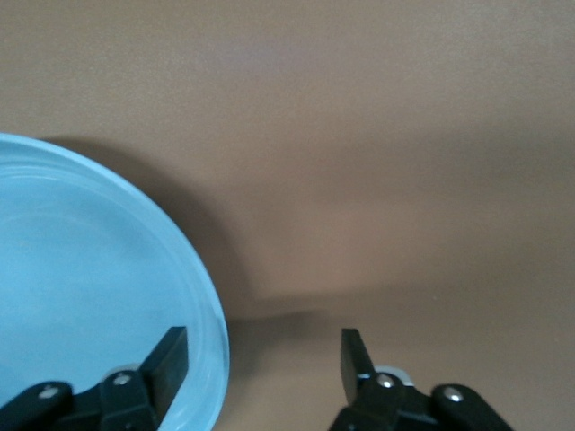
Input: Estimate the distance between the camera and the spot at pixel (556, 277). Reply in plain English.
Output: Relative to the camera, the spot at pixel (556, 277) sits at a depth of 16.9cm.
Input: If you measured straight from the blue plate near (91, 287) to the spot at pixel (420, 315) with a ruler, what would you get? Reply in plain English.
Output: Going straight from the blue plate near (91, 287) to the spot at pixel (420, 315) covers 17.1cm.
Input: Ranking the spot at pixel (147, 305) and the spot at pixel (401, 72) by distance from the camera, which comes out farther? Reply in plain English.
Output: Between the spot at pixel (401, 72) and the spot at pixel (147, 305), the one that lies farther from the camera is the spot at pixel (147, 305).
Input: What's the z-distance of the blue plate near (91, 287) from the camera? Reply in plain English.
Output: The estimated depth of the blue plate near (91, 287) from the camera is 18.0cm.
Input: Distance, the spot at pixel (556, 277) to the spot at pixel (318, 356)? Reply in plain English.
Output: A straight line from the spot at pixel (556, 277) to the spot at pixel (318, 356) would be 12.5cm long.
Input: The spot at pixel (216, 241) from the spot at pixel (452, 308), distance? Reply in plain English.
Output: As the crow flies, the spot at pixel (216, 241) to the spot at pixel (452, 308) is 12.4cm.
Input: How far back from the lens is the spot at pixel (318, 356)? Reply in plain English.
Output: The distance from the camera to the spot at pixel (318, 356) is 18.7cm.
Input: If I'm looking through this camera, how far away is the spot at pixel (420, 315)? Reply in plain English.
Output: The spot at pixel (420, 315) has a depth from the camera of 17.8cm.
